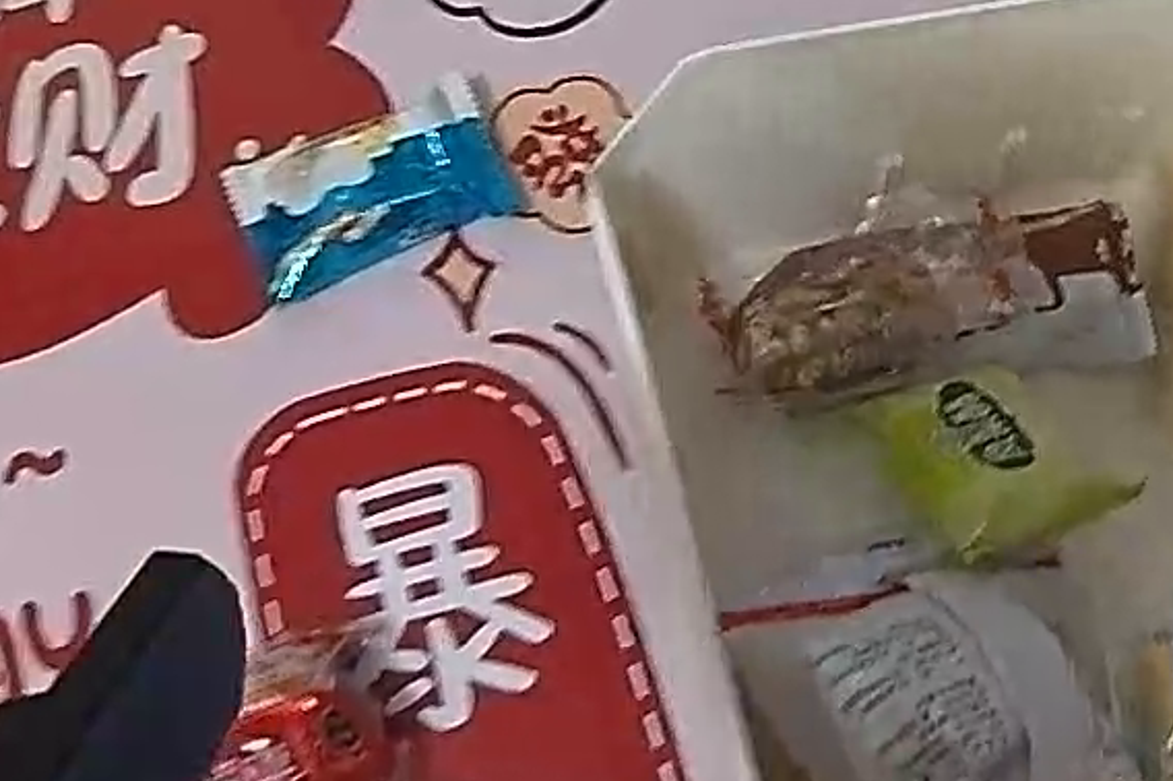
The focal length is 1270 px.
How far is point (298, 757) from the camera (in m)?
0.255
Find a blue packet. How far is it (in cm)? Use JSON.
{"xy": [333, 201], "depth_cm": 34.7}
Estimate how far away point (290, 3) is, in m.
0.411
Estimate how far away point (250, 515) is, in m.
0.316
